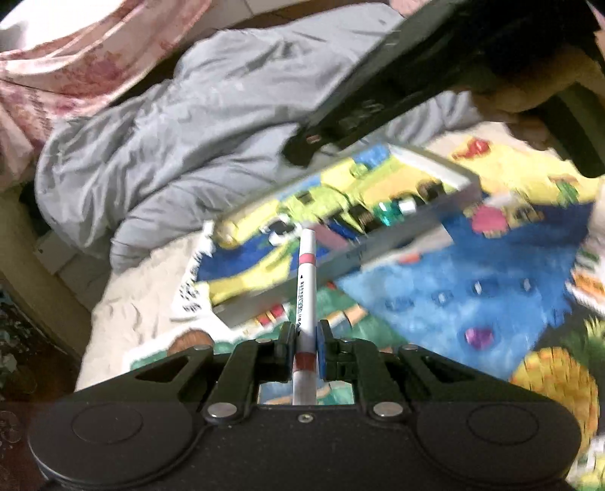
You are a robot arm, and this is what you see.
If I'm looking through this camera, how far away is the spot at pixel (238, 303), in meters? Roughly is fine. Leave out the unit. 0.29
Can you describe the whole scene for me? A black gripper reaches over a surface covered with a brightly coloured cartoon print, with a shallow grey-sided tray holding small items on top. Rumpled grey bedding and pink floral fabric lie behind it. At the upper right, a hand holds another dark device that looks blurry.
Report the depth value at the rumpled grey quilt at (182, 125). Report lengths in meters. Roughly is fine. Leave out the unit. 0.49
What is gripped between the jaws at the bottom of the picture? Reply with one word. Marker
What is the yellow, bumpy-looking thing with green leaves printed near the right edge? A pineapple picture
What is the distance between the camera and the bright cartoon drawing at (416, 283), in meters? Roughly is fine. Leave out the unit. 0.26
